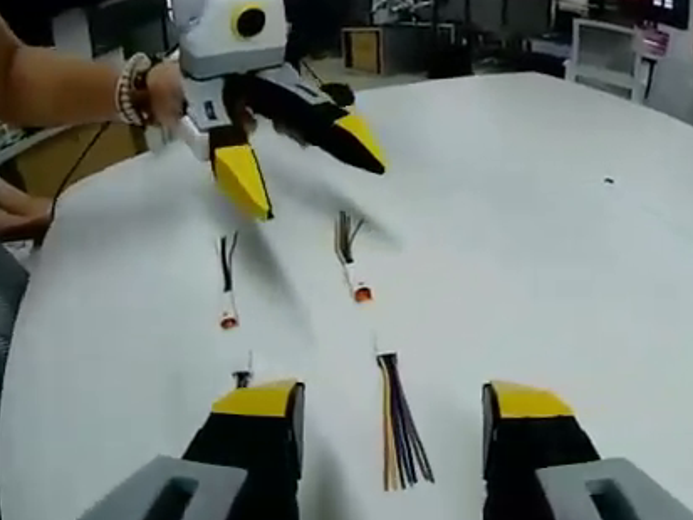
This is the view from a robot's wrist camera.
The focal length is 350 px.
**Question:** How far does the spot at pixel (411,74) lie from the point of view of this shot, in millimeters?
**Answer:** 4300 millimeters.

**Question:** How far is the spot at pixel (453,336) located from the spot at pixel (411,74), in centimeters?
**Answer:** 491.8 centimeters.

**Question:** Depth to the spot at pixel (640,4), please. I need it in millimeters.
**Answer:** 1483 millimeters.

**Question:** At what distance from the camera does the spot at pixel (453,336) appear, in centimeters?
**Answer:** 18.3 centimeters.

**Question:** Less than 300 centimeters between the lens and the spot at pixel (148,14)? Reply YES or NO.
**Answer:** NO.

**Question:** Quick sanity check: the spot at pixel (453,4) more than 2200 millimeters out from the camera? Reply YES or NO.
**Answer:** YES.

